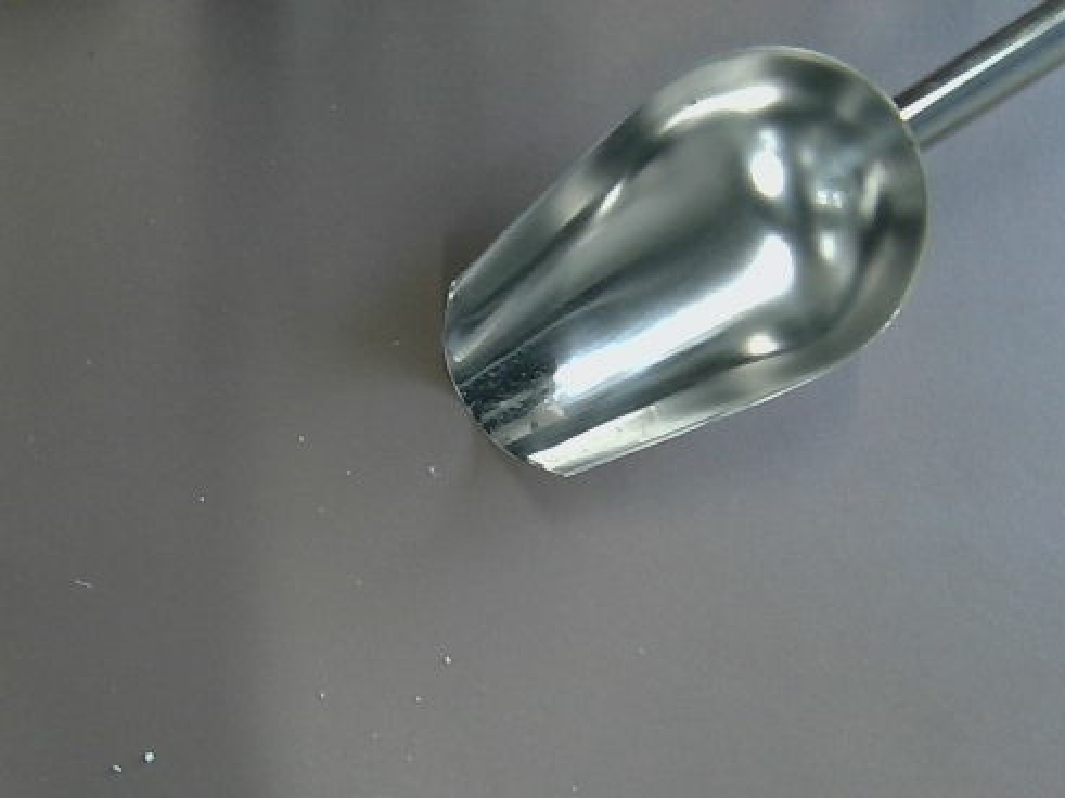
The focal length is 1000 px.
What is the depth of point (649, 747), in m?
0.34
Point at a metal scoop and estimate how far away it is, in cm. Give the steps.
Location: (688, 263)
Edges: (691, 72), (896, 313)
Size in pixels = √((896 − 691)² + (313 − 72)²) = 316 px
Physical size ≈ 9.5 cm
Depth = focal length × physical size ÷ size in pixels = 1000 × 9.5 ÷ 316 = 30.1 cm
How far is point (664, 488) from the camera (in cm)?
33.6
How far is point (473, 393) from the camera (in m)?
0.33
